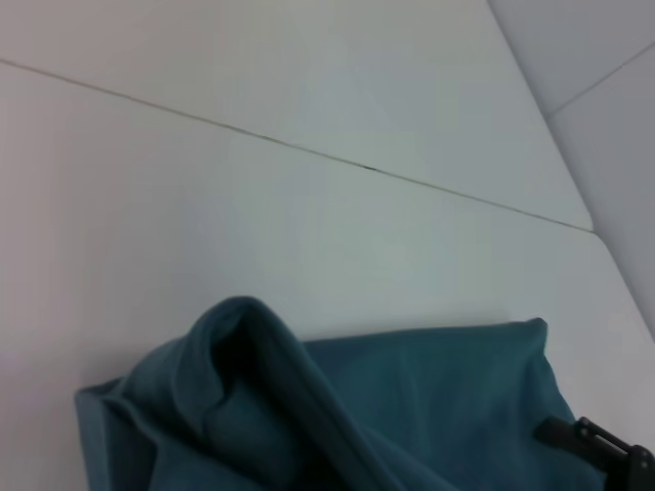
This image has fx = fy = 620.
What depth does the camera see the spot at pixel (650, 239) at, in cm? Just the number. 82.9
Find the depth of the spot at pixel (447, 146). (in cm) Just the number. 66.0
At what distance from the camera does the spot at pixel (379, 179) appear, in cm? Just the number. 53.1
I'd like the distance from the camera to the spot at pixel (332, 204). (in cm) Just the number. 46.7
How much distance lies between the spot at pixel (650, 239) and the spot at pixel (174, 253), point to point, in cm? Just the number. 70.6
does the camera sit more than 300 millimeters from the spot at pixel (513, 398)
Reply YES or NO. YES
